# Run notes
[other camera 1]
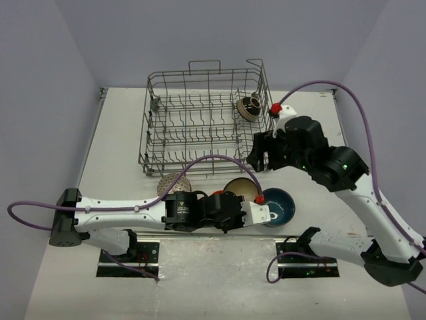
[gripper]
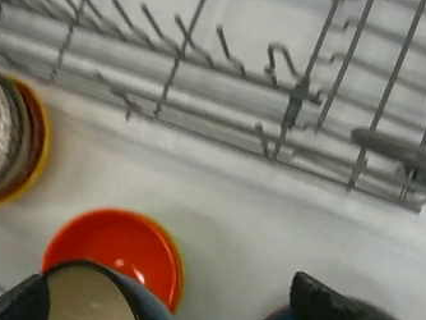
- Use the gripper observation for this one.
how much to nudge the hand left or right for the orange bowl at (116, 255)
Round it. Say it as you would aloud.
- left five centimetres
